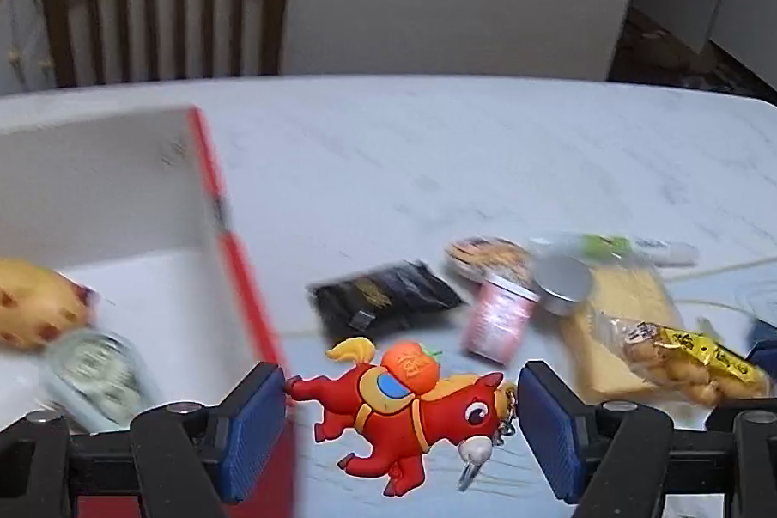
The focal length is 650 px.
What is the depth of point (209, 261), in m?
0.387
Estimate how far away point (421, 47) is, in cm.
136.8
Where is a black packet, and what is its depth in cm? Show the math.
Pixel: (391, 299)
Opposite edges: (321, 318), (448, 284)
Apparent size = √((448 - 321)² + (318 - 284)²) = 131 px
Actual size ≈ 8.0 cm
Depth = focal length × actual size / apparent size = 650 × 8.0 / 131 = 39.7 cm
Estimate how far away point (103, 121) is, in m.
0.333
